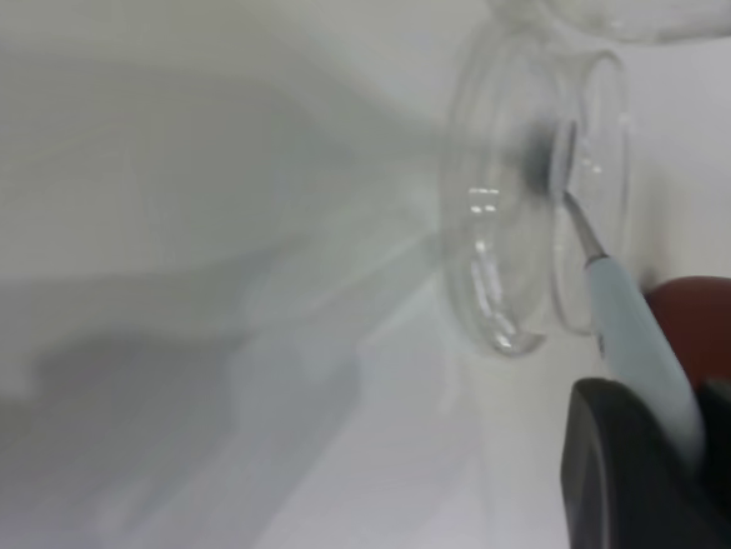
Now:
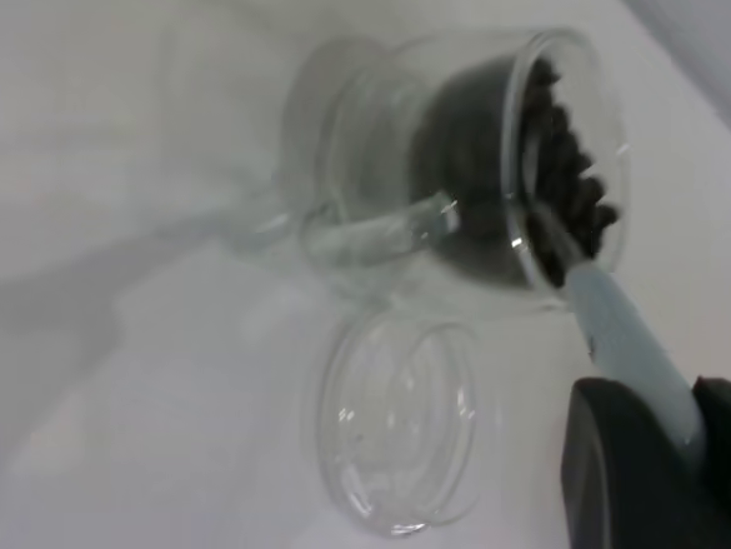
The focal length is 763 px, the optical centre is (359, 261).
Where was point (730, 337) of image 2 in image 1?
[719, 214]
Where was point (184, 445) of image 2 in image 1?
[307, 144]
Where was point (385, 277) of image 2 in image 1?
out of view
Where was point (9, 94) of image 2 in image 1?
out of view
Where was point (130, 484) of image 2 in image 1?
[239, 181]
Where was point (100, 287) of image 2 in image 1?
out of view
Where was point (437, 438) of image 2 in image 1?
[540, 241]
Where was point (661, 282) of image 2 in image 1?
[692, 131]
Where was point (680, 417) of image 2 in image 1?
on the gripper
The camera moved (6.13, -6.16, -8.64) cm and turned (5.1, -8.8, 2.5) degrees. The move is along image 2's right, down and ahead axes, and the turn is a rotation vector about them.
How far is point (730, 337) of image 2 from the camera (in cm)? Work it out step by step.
In image 1: (719, 214)
Lens distortion: small
Without the rotation = (719, 214) rotated by (-5.1, 8.8, -2.5) degrees = (872, 261)
Disparity in x = 872 - 730 = 142 px
Pixels from centre = 872 - 359 = 513 px
Depth = (focal length · move right - pixels from centre · move ahead) / disparity = (763 · 6.13 - 513 · (-8.64)) / 142 = (4677.19 - (-4432.32)) / 142 = 9109.51 / 142 = 64.2 cm
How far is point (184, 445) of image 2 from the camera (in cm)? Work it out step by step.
In image 1: (307, 144)
Lens distortion: small
Without the rotation = (307, 144) rotated by (-5.1, 8.8, -2.5) degrees = (421, 213)
Disparity in x = 421 - 184 = 237 px
Pixels from centre = 421 - 359 = 62 px
Depth = (focal length · move right - pixels from centre · move ahead) / disparity = (763 · 6.13 - 62 · (-8.64)) / 237 = (4677.19 - (-535.68)) / 237 = 5212.87 / 237 = 22.0 cm
